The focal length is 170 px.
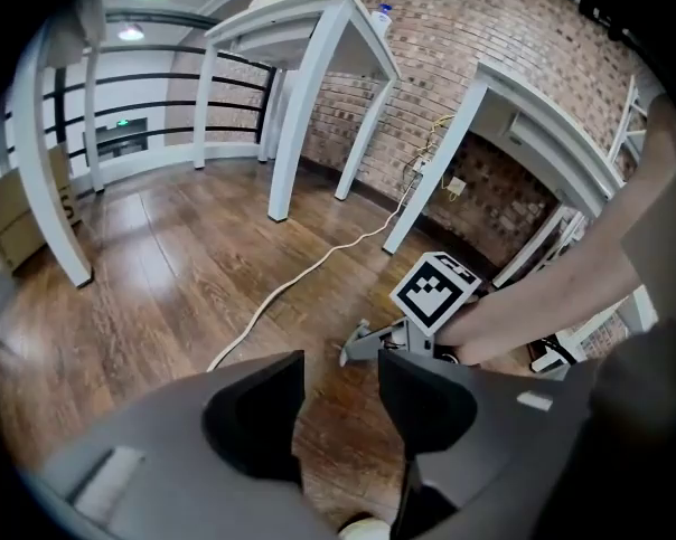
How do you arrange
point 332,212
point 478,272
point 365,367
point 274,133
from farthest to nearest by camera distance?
point 274,133 > point 478,272 > point 332,212 > point 365,367

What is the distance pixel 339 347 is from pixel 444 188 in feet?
3.38

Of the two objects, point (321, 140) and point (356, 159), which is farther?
point (321, 140)

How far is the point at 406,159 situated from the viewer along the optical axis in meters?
0.88

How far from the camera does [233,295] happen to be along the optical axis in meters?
0.32

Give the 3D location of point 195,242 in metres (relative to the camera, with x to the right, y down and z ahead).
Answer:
(-0.386, -0.075, 0.376)

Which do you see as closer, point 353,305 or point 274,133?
point 353,305

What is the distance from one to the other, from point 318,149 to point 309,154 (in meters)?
0.10

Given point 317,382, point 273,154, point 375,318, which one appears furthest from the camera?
point 273,154

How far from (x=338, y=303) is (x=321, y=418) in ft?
0.78

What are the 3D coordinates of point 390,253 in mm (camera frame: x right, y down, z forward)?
(204, -66, 641)

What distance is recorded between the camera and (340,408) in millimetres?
231

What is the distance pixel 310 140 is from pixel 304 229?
3.377 feet

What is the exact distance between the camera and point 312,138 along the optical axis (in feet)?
3.59

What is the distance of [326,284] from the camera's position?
1.383 ft

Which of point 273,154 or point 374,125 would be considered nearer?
point 374,125

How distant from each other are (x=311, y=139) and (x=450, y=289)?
1442 mm

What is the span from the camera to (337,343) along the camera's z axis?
31.7cm

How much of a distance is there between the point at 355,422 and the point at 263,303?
0.908ft

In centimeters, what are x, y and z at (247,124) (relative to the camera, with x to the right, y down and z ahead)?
(-72.2, -115.6, 99.6)

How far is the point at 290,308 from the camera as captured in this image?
0.34m

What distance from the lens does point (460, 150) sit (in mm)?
697

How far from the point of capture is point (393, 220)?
3.112 ft
